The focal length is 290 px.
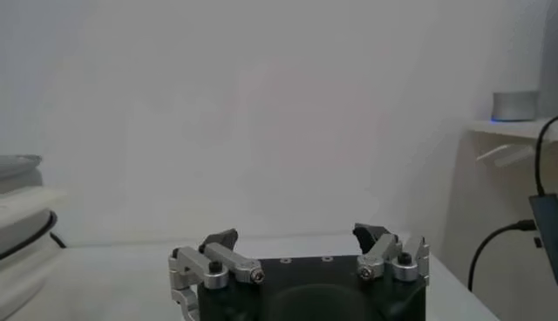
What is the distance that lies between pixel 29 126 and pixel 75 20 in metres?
0.22

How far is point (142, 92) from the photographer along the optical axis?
532mm

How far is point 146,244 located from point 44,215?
321 mm

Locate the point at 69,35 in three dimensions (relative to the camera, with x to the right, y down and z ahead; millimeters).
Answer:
(-381, -235, 510)

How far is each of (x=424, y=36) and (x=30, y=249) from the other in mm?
619

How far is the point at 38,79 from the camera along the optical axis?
528mm

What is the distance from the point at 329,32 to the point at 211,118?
0.859 ft

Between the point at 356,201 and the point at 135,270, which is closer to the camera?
the point at 135,270

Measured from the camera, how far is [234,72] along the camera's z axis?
0.52 meters

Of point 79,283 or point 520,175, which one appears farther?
point 520,175

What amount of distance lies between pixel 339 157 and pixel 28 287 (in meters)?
0.47

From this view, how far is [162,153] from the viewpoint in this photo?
0.56m

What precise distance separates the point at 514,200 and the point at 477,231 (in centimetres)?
9.2

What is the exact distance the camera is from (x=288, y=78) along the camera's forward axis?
0.52m

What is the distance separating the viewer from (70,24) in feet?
1.66

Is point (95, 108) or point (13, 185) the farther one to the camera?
point (95, 108)

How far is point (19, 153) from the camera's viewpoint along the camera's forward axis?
56.1cm

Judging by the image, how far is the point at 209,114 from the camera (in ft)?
1.77

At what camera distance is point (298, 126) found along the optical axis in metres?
0.54

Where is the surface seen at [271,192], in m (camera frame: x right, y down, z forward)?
(-0.020, 0.052, 0.577)

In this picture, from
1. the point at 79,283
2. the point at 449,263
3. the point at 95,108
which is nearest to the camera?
the point at 79,283

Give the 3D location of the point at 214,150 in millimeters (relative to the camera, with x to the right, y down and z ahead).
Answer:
(-129, -30, 557)

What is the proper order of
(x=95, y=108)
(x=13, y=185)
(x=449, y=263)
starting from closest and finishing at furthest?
(x=13, y=185), (x=95, y=108), (x=449, y=263)
